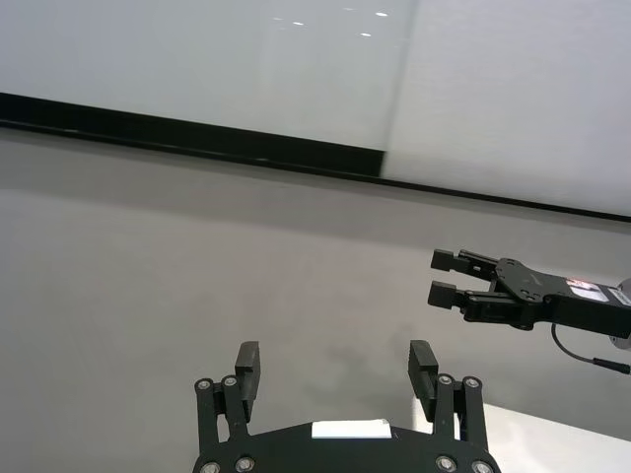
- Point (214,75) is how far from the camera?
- Approximately 0.715 meters.
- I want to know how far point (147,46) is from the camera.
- 0.702 meters, roughly.
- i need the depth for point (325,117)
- About 0.715 meters from the camera.
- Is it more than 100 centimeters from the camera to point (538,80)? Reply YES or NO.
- NO.
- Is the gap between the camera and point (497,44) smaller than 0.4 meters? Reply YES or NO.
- NO.
